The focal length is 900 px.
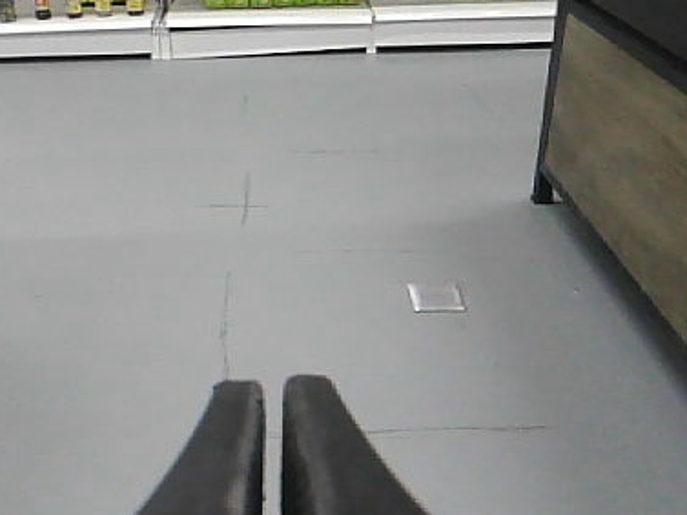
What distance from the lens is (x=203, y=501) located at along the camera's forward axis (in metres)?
0.09

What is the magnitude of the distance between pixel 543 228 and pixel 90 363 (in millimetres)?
1210

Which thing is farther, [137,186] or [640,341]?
[137,186]

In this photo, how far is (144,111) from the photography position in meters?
3.23

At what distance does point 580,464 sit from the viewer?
5.143ft

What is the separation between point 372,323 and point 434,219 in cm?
56.4

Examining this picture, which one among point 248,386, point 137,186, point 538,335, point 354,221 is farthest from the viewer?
point 137,186

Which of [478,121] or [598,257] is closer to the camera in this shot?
[598,257]

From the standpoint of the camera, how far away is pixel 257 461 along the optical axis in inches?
4.33

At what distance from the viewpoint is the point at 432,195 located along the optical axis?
8.425 feet

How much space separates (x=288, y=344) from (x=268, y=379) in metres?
0.13

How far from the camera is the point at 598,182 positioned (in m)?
2.08

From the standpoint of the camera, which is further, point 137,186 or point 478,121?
point 478,121

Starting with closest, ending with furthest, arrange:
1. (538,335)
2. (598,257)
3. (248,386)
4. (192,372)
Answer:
(248,386), (192,372), (538,335), (598,257)

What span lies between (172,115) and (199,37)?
79.5cm

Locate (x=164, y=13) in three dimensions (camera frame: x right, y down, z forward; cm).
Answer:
(-79.2, -108.5, 392.0)

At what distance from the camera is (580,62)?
84.95 inches

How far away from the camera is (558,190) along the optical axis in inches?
92.89

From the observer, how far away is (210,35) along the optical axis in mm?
3849

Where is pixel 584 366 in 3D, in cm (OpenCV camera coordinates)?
(46.5, 21.2, 182.9)

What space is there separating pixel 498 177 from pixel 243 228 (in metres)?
0.80

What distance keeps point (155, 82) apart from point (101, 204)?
1.19 metres

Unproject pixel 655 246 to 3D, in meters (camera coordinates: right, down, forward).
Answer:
(0.590, -0.023, 1.792)
